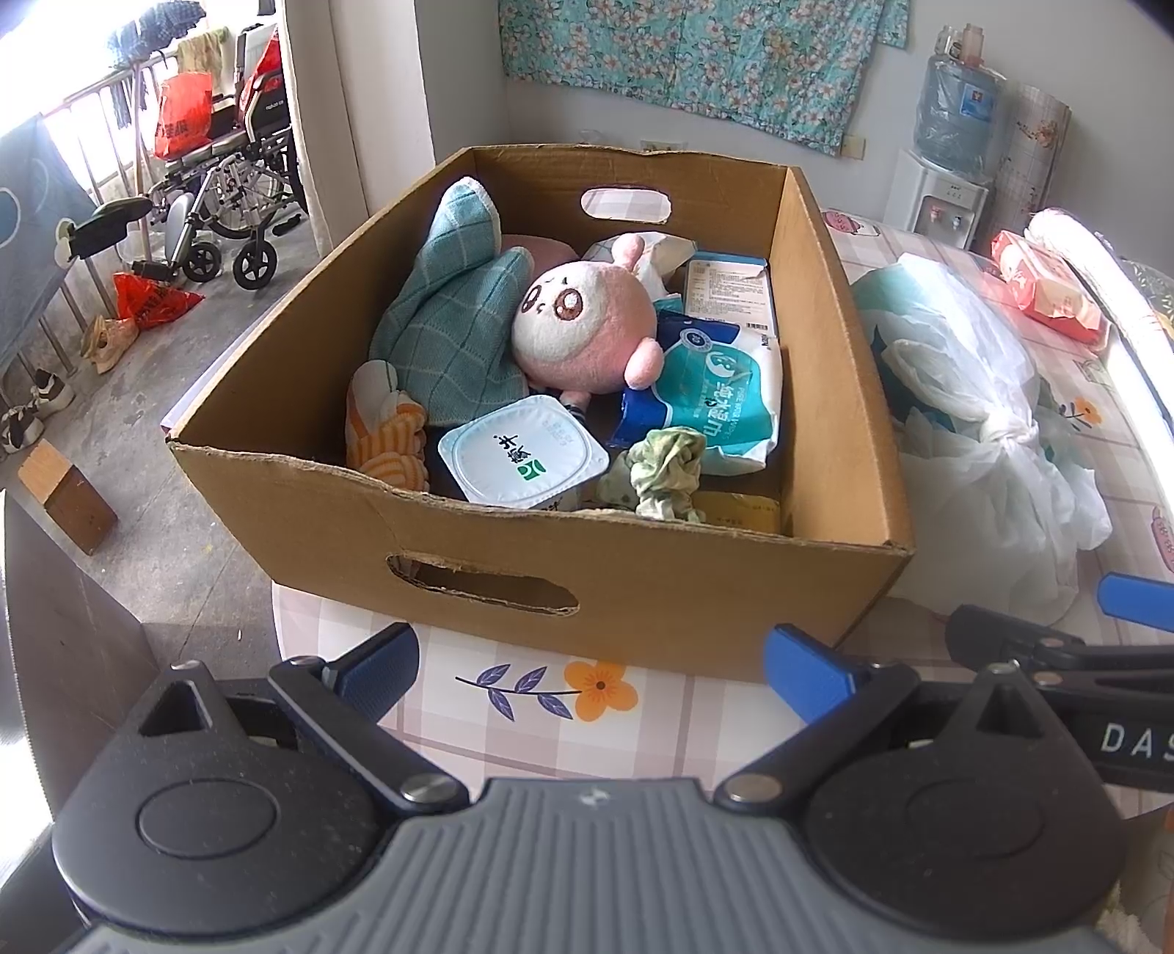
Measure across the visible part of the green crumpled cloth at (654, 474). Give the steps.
Physical size ≈ 4.5 cm
Endpoints: (606, 473), (700, 475)
Apparent size = sqrt((700 - 606)^2 + (475 - 473)^2) = 94 px
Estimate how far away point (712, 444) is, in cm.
29.1
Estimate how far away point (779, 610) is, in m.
0.187
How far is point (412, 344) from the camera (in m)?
0.317
